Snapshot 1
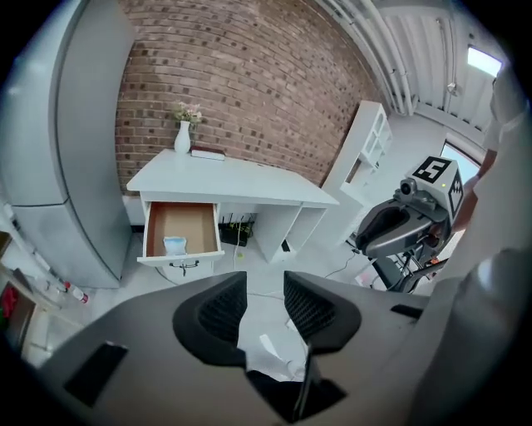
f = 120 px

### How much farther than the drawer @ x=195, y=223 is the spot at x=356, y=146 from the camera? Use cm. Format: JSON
{"result_cm": 64.7}

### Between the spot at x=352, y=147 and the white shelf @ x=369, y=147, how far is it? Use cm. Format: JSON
{"result_cm": 28.8}

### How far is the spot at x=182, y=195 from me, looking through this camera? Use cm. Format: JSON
{"result_cm": 40.8}

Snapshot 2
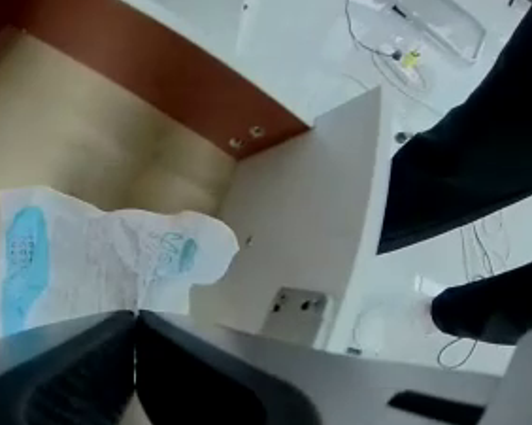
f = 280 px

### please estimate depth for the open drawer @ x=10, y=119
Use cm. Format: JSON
{"result_cm": 17.0}

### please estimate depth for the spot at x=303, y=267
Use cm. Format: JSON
{"result_cm": 17.7}

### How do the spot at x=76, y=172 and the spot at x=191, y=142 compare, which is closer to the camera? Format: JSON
{"result": "spot at x=76, y=172"}

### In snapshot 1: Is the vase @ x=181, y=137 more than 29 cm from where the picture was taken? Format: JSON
{"result": true}

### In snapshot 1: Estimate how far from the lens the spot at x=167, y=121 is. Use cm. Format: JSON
{"result_cm": 62.4}

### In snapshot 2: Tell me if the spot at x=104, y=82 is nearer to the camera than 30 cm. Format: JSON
{"result": true}

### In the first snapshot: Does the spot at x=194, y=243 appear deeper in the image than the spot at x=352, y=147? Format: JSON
{"result": false}

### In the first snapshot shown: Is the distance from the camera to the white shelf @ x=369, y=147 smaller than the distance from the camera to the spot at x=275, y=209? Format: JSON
{"result": false}

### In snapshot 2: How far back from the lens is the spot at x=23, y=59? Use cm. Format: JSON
{"result_cm": 17.4}

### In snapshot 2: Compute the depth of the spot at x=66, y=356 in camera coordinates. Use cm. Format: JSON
{"result_cm": 6.0}

